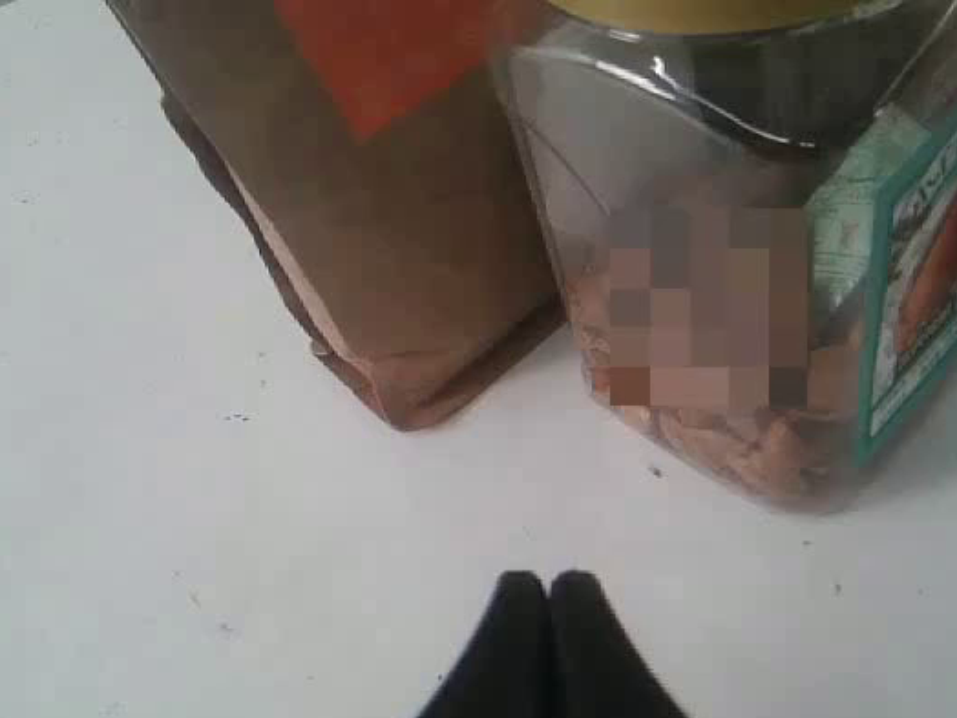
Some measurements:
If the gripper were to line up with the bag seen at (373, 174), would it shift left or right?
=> For the bag seen at (373, 174), it's left.
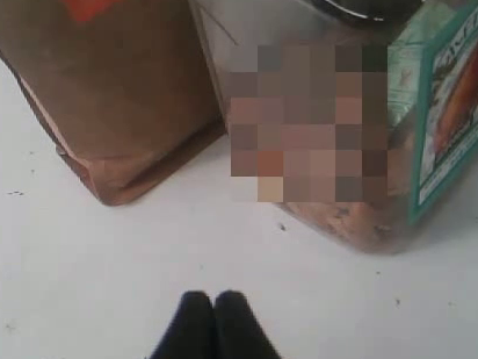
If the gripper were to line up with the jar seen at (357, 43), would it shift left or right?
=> For the jar seen at (357, 43), it's right.
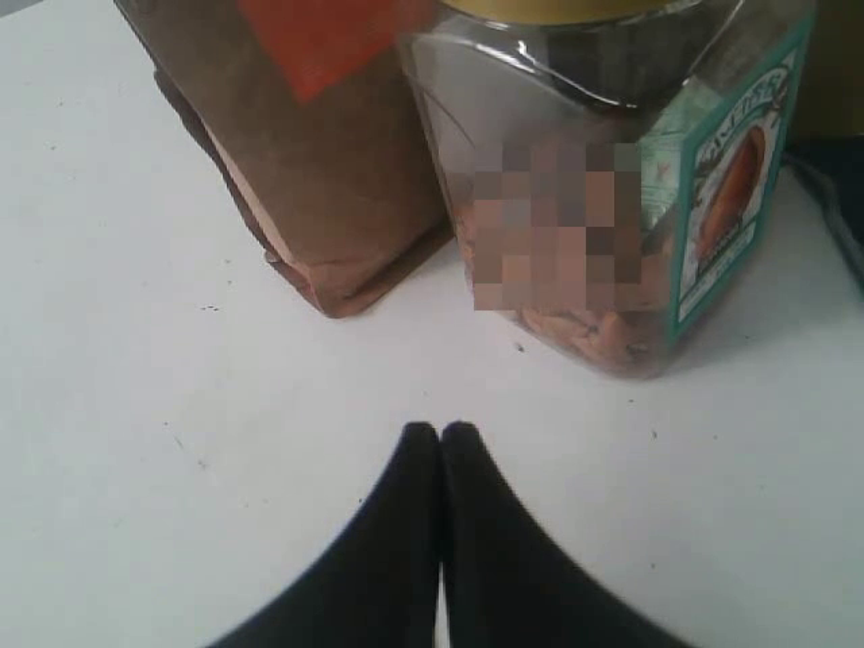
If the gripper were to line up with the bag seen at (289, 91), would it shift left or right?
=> For the bag seen at (289, 91), it's left.
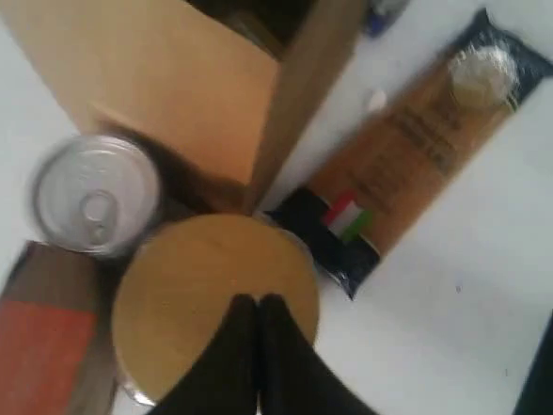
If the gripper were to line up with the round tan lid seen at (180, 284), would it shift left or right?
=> For the round tan lid seen at (180, 284), it's left.
